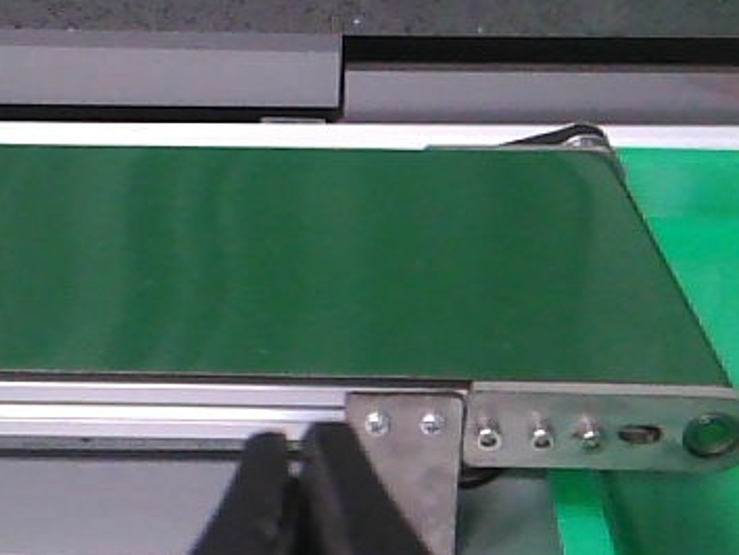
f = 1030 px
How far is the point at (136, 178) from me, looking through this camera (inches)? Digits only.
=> 15
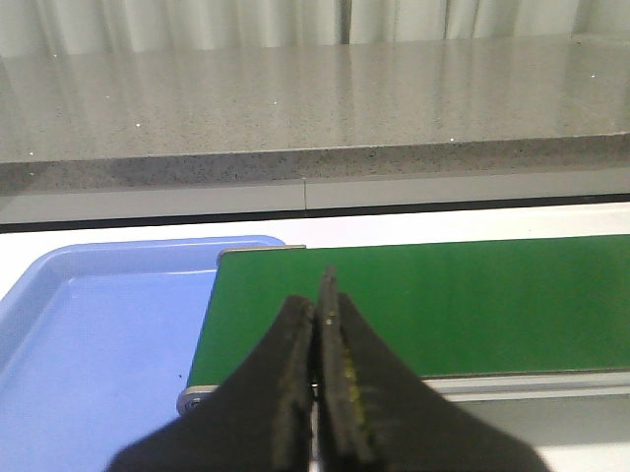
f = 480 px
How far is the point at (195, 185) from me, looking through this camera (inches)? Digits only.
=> 23
